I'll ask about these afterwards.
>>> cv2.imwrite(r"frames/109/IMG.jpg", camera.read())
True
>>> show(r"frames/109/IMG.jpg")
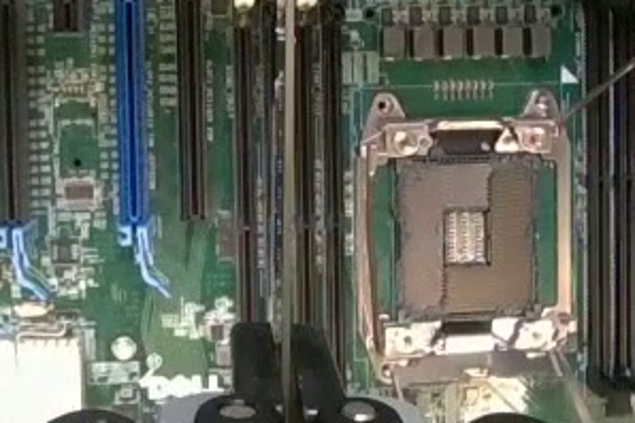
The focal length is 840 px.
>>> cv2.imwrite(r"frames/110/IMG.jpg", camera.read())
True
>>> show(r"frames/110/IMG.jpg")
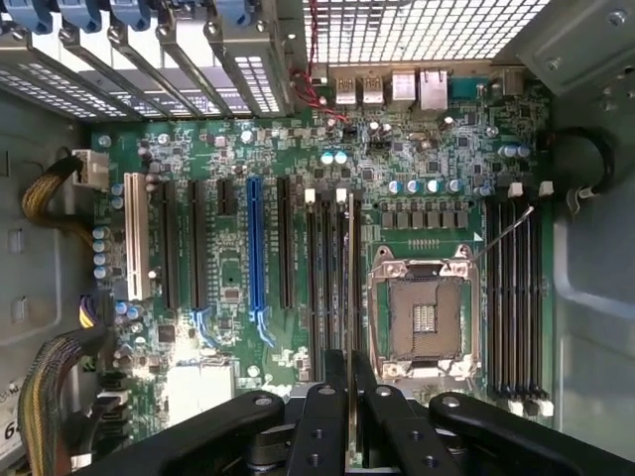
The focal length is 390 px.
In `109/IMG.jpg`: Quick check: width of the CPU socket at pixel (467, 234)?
About 3.0in across.
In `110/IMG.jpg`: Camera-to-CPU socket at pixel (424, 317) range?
Its depth is about 10.7in.
